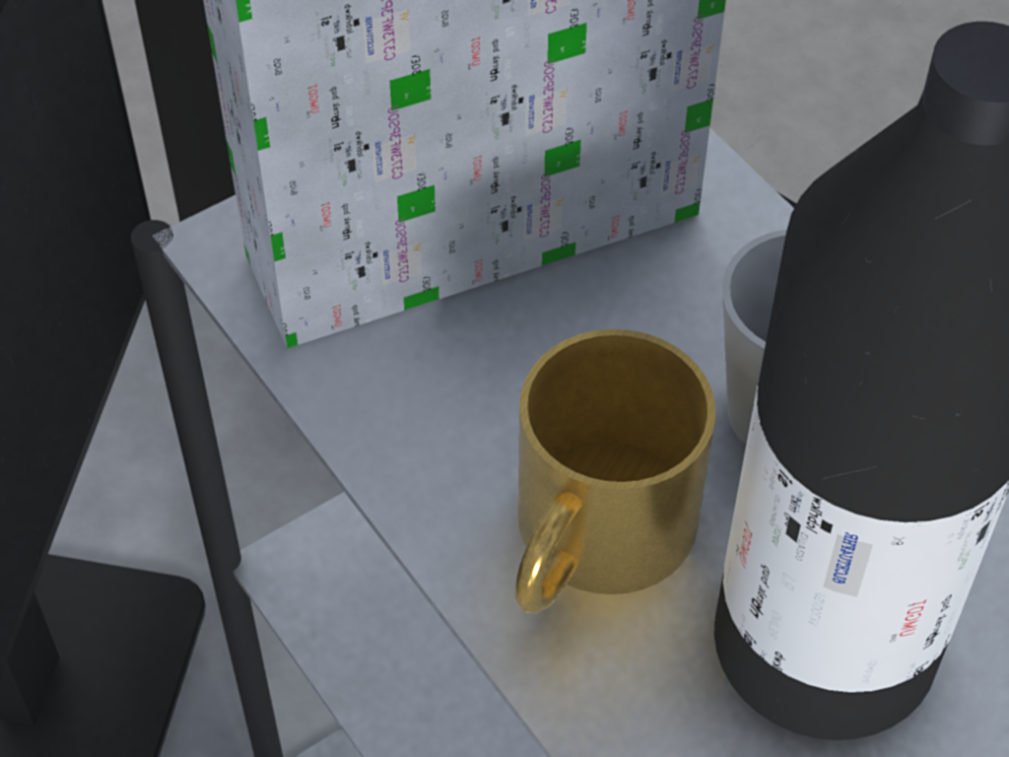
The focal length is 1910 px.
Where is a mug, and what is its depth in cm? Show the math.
Pixel: (614, 435)
Endpoints: (612, 594), (619, 329)
Apparent span = sqrt((619 - 612)^2 + (594 - 329)^2) = 265 px
Physical span ≈ 10.5 cm
Distance from the camera = focal length * physical span / apparent span = 1910 * 10.5 / 265 = 75.7 cm
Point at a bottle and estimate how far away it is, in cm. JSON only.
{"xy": [878, 414], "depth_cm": 55.8}
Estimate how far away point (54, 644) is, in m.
1.361
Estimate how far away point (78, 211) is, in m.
1.244
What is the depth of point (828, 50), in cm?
292.5
